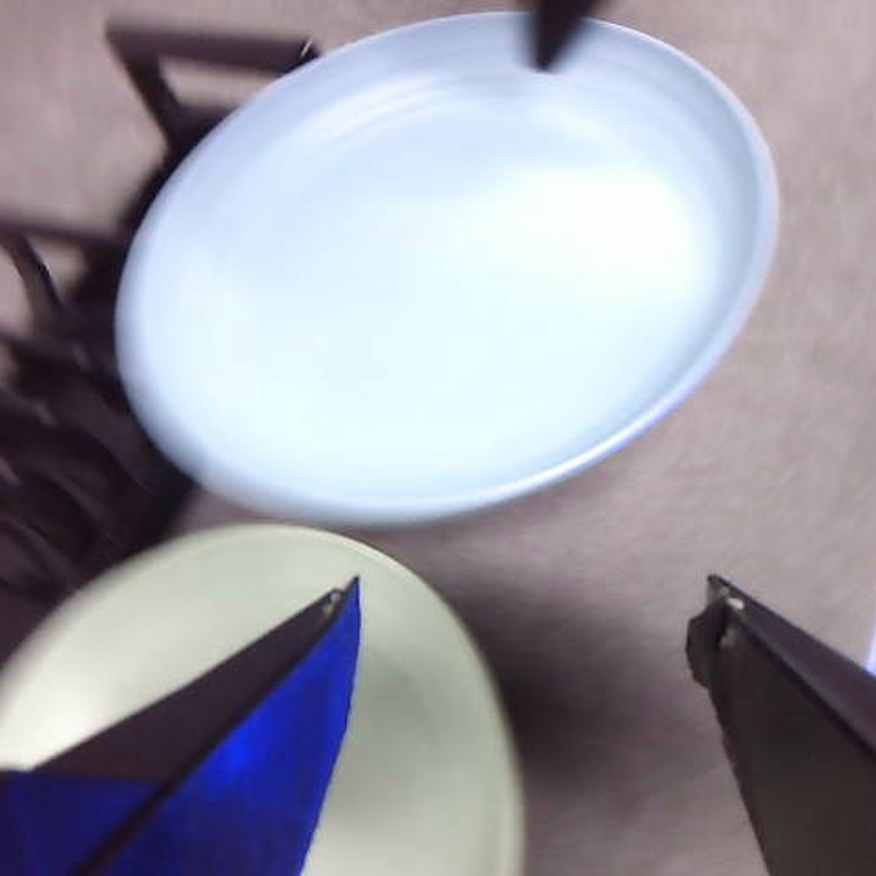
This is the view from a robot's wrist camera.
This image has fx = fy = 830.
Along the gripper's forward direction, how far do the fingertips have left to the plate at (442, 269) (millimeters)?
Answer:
About 203 mm.
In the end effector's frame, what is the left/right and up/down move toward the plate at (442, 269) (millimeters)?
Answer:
34 mm left and 23 mm up.
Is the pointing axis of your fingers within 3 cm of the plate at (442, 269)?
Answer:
No.
